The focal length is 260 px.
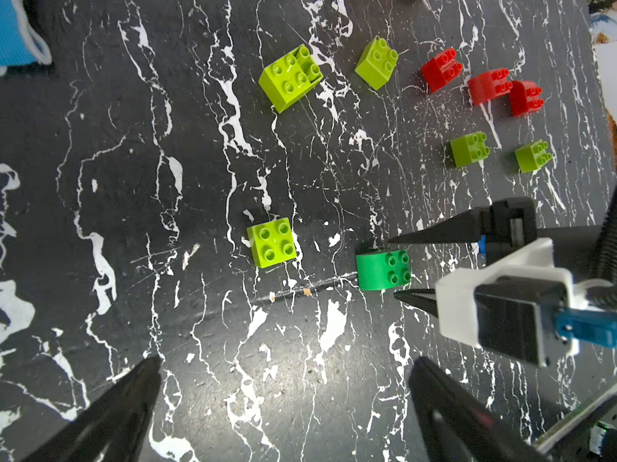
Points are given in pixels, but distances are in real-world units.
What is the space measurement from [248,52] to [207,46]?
1.36 inches

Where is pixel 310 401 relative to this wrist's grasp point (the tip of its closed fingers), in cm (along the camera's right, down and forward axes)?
(0.9, 9.1, 13.5)

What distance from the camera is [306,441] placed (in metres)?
0.227

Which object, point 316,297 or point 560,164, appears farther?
point 560,164

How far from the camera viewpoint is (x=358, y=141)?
0.270 metres

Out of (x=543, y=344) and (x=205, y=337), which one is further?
(x=205, y=337)

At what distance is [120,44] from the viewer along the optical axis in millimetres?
177

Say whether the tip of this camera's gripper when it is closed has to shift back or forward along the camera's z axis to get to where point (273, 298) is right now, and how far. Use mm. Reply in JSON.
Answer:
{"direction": "forward", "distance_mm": 124}

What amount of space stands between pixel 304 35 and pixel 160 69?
13.9 centimetres

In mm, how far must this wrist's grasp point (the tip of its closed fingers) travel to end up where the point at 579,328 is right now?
115

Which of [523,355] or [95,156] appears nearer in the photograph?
[523,355]

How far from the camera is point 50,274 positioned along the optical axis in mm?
153

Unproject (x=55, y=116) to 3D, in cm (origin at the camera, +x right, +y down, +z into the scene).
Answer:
(-17.0, -7.3, 15.8)

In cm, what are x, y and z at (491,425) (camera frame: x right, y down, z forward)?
(4.6, 4.7, 7.1)

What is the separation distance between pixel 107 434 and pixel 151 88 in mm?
206

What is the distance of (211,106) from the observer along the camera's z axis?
0.205 metres

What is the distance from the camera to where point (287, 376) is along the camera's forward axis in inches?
8.74

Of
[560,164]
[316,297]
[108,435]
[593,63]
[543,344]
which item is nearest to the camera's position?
[108,435]

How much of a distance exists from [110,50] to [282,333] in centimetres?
24.4

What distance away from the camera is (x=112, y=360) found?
0.545 feet

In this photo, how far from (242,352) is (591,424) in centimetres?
54.3

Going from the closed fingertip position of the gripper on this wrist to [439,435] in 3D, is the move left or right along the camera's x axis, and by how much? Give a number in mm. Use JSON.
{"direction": "right", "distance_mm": 50}

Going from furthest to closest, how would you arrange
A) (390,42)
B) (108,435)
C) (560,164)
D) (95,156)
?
(560,164)
(390,42)
(95,156)
(108,435)

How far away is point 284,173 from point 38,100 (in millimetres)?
176

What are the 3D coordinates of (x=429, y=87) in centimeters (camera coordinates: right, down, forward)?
(14.3, -16.2, 32.2)

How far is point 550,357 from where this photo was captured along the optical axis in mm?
116

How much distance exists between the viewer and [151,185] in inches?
7.17
